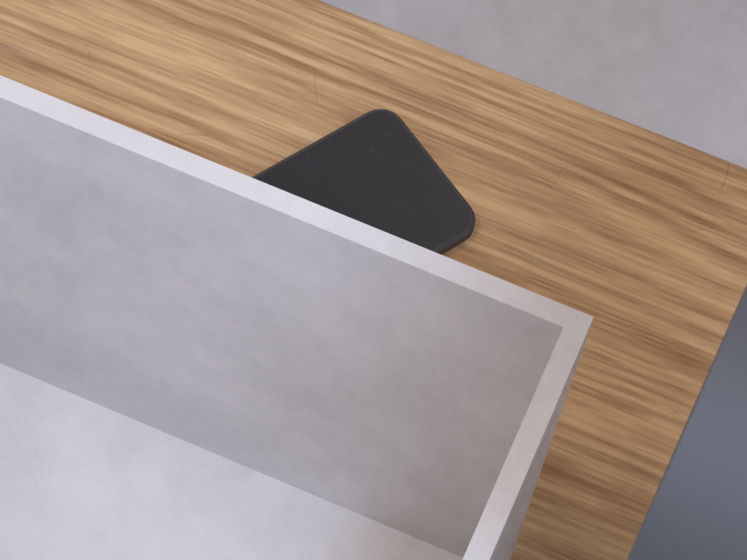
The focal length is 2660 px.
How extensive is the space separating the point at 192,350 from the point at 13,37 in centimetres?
22.7

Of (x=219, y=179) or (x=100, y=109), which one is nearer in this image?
(x=219, y=179)

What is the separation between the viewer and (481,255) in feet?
3.720

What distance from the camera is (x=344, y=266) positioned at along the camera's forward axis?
2.949 ft

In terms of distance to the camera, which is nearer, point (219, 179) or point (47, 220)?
point (219, 179)

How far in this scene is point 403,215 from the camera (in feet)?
3.708

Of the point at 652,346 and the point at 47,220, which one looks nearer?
the point at 47,220

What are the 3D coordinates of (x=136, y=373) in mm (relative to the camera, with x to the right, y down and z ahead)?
(-93, 37, 1043)

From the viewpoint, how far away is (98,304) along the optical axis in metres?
1.003

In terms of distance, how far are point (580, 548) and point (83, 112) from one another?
304mm

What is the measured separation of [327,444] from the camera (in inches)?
40.41

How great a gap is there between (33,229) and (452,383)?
16.5 cm

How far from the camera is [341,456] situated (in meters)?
1.031

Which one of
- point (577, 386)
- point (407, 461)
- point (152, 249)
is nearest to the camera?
point (152, 249)

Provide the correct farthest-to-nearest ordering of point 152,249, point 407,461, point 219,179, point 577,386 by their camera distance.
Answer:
1. point 577,386
2. point 407,461
3. point 152,249
4. point 219,179

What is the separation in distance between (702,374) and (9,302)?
0.960 ft

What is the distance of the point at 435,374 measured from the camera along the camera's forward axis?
93.9 centimetres

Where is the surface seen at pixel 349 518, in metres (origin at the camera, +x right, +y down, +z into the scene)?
(-0.010, 0.096, 1.070)

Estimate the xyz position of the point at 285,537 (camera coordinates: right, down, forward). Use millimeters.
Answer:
(-35, 103, 1064)

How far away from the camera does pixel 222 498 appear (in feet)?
3.510

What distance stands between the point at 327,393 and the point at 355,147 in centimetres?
18.5

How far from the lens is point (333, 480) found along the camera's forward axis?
3.455ft

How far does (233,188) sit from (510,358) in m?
0.111
